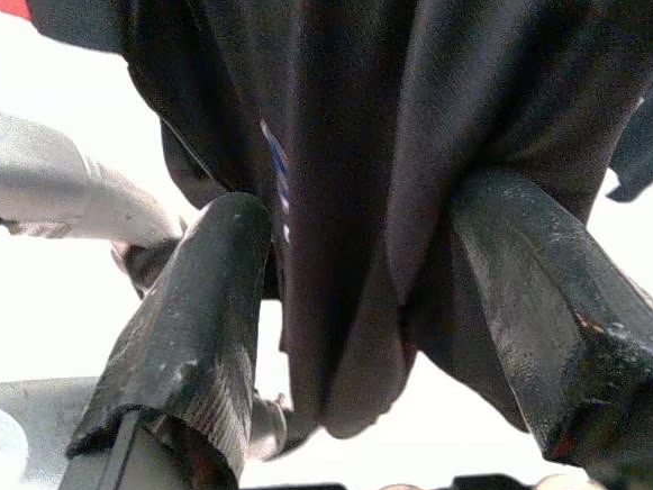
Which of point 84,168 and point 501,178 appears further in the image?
point 84,168

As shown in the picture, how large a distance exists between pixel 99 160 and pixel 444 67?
340 mm

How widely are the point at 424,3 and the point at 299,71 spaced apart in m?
0.030

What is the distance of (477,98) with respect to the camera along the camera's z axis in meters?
0.078

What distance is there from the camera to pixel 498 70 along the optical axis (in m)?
0.075

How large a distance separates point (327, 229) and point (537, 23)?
0.248ft

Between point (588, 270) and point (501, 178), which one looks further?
point (501, 178)

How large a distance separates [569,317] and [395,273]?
0.201ft

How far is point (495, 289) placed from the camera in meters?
0.081

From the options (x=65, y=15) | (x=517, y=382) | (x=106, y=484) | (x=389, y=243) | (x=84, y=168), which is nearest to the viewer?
(x=106, y=484)

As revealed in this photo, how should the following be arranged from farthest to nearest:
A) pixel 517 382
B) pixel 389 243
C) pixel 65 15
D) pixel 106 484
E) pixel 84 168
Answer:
pixel 84 168, pixel 65 15, pixel 389 243, pixel 517 382, pixel 106 484

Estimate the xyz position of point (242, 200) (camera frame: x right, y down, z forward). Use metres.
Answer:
(-0.016, -0.008, 0.087)

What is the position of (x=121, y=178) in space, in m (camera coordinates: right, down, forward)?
(-0.169, -0.055, 0.374)

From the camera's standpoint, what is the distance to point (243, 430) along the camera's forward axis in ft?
0.224

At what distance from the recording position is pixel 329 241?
0.445 ft

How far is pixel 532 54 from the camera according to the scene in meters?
0.074

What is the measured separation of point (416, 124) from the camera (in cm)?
8.5

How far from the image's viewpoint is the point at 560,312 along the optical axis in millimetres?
62

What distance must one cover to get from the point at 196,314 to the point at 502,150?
0.209 ft

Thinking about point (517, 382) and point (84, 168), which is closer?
point (517, 382)

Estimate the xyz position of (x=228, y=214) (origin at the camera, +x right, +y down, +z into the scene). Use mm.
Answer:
(-17, -5, 81)

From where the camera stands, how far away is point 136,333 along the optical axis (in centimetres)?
6.0
